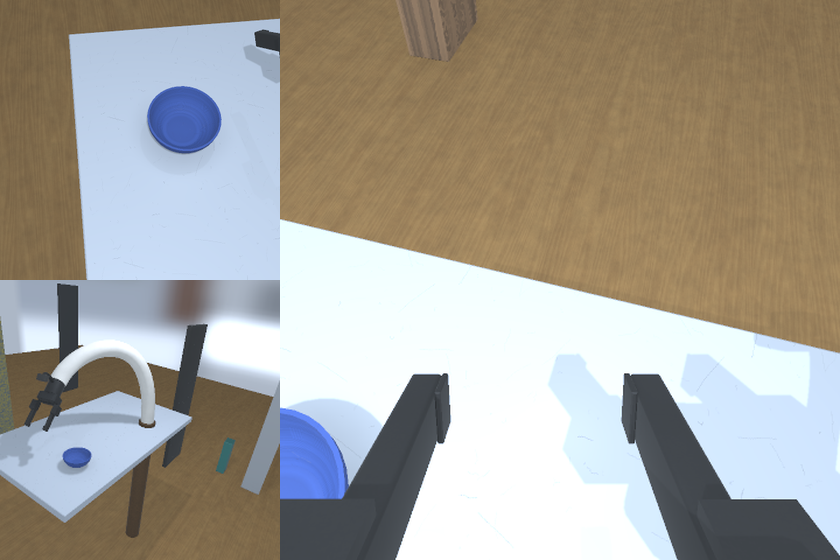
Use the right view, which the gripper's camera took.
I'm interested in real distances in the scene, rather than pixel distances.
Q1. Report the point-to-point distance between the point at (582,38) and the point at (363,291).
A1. about 2.07 m

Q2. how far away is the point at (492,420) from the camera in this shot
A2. about 0.29 m

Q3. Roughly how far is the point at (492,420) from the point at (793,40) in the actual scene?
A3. about 2.42 m

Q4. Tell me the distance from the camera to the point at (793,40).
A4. about 2.09 m

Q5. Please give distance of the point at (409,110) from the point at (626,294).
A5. about 1.16 m

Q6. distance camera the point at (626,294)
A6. about 1.32 m

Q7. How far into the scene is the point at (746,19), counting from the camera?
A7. about 2.18 m

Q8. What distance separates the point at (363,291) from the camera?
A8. about 0.34 m

